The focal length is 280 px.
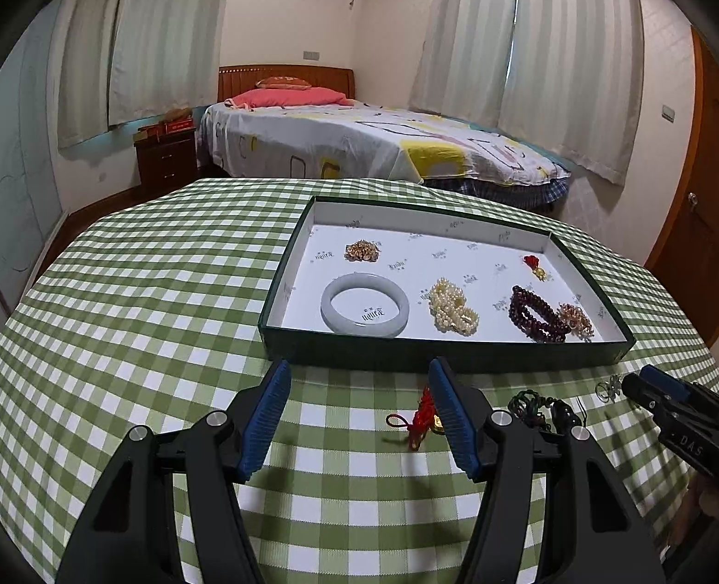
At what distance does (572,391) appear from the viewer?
176 millimetres

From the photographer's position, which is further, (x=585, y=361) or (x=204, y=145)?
(x=204, y=145)

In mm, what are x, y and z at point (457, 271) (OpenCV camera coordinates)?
(103, -22, 287)

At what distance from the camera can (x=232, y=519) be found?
1.60 inches

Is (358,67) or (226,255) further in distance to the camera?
(358,67)

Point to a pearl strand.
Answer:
[453,313]

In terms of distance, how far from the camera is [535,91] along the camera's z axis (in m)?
1.16

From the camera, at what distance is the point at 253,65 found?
1702 millimetres

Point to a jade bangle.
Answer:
[365,311]

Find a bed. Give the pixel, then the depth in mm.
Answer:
(383, 138), 556 mm

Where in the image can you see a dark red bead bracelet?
(536,318)

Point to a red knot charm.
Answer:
[418, 417]

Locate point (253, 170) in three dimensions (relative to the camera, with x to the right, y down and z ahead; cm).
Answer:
(-46.8, -53.9, 111.9)

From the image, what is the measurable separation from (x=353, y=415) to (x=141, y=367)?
15.7 cm

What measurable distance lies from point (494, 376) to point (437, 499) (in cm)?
10.3

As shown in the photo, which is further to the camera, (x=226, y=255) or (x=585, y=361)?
(x=226, y=255)

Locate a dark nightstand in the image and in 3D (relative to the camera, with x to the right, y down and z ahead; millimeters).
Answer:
(167, 154), at (-1344, -960, 1479)

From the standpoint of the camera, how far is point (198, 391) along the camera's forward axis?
0.15 metres

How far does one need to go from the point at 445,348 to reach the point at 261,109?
1899 mm

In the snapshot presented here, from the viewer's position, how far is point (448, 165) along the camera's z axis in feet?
2.03

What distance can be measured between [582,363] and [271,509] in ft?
0.85

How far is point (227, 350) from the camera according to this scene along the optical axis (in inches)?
7.26

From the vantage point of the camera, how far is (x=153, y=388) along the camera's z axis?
0.15m
